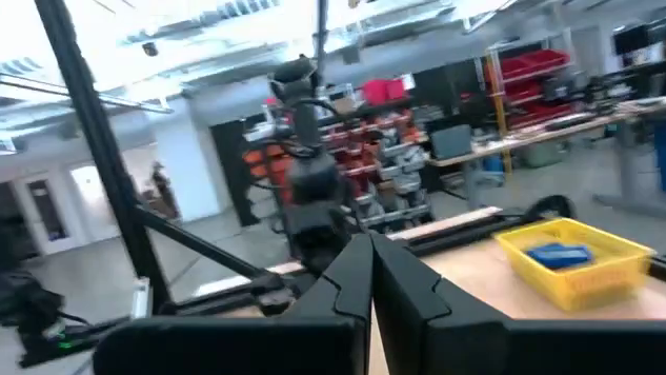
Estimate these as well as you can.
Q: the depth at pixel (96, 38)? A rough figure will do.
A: 137 in
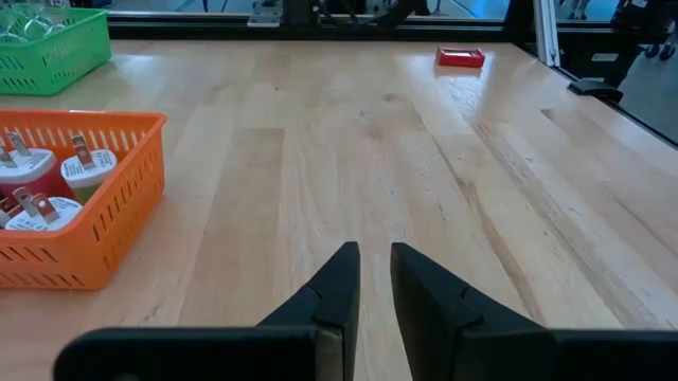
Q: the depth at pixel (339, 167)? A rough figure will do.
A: 11 in
